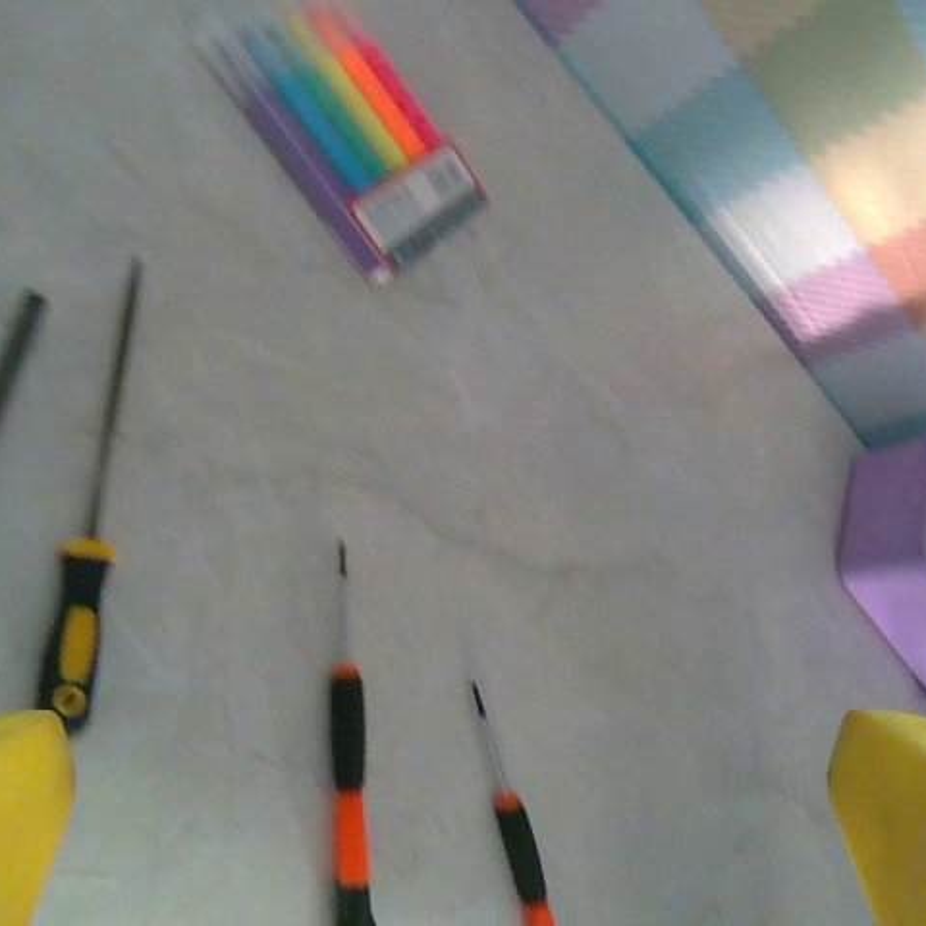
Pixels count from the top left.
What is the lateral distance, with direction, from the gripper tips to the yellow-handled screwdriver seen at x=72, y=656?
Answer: My estimate is 11.5 cm to the left.
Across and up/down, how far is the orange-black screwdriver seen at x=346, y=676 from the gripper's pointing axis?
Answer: It's 3.8 cm to the left and 13.0 cm down.
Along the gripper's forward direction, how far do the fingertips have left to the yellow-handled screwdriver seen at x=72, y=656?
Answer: The yellow-handled screwdriver seen at x=72, y=656 is 11.4 cm ahead.
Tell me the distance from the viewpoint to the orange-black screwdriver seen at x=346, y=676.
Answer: Maybe 29.3 cm.
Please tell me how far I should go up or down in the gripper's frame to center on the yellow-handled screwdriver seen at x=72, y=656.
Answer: It's 8.2 cm down in the gripper's frame.
